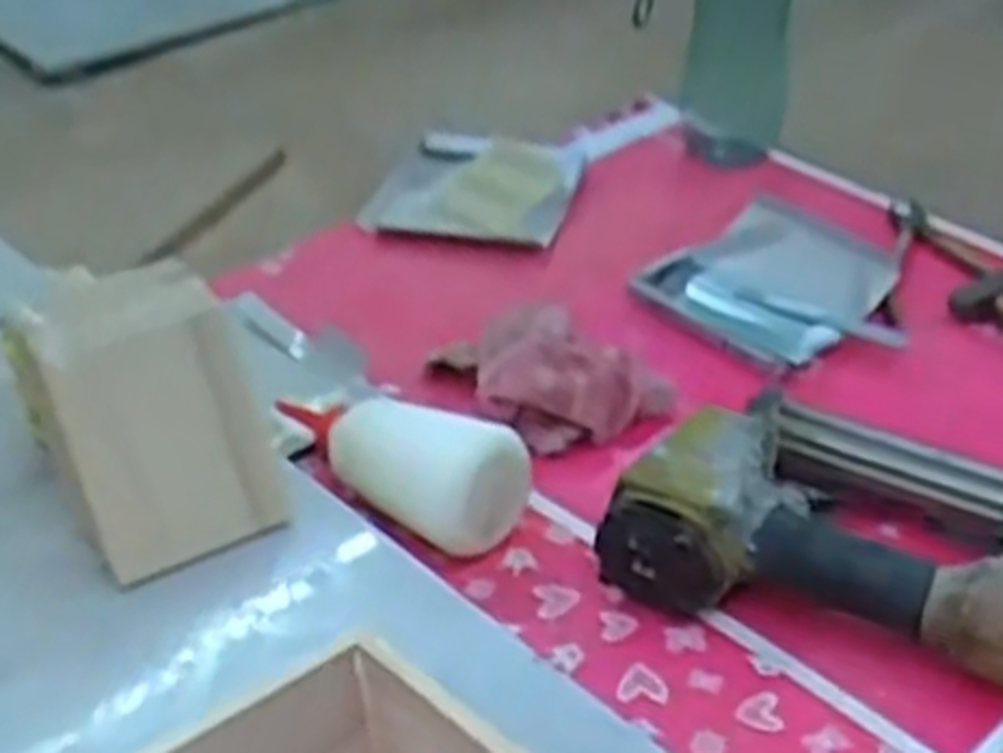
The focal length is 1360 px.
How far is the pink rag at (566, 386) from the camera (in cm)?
75.2
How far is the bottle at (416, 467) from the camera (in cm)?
68.3
